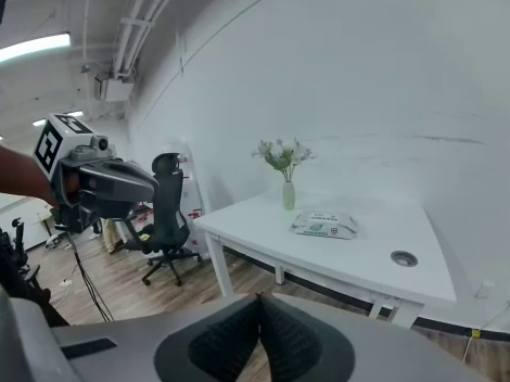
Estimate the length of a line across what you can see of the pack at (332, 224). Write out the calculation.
Actual span ≈ 21.2 cm
Endpoints: (292, 221), (357, 227)
Span in the image = √((357 - 292)² + (227 - 221)²) = 65 px
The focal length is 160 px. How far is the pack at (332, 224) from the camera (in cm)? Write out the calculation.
Depth = focal length · actual span / span in the image = 160 · 21.2 / 65 = 52.2 cm
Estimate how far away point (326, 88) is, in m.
0.78
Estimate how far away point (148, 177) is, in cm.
20.6
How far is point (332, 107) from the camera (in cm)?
80.0
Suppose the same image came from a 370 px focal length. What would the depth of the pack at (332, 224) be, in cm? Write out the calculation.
Depth = focal length · actual span / span in the image = 370 · 21.2 / 65 = 120.7 cm
